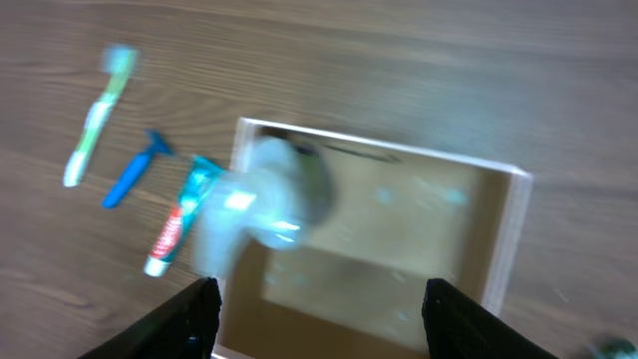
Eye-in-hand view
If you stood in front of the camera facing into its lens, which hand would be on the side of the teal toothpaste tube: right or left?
right
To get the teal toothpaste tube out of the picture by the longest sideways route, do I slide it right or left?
right
